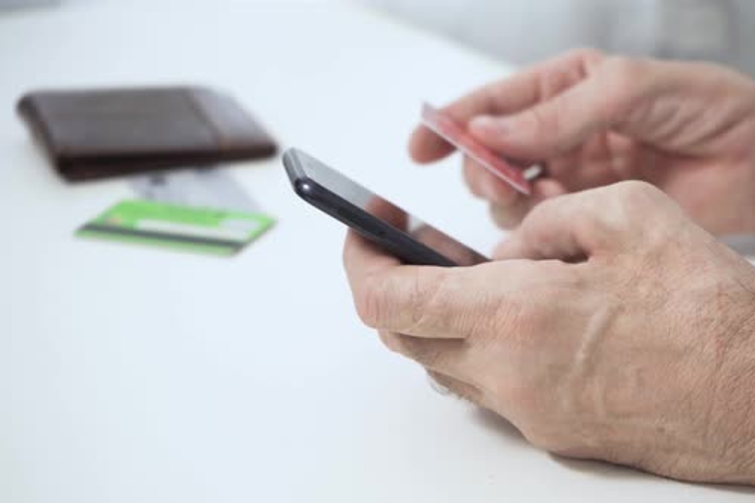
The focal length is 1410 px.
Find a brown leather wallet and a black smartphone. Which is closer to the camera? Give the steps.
Brown leather wallet: pixel (140, 129), depth ≈ 67.1 cm
Black smartphone: pixel (373, 215), depth ≈ 45.9 cm
Depths: 45.9 < 67.1
Answer: black smartphone
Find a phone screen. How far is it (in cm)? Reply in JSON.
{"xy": [387, 211], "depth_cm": 48.0}
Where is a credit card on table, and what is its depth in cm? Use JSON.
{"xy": [178, 226], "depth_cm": 60.0}
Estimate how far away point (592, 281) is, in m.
0.461
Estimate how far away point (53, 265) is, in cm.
57.1
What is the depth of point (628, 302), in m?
0.457
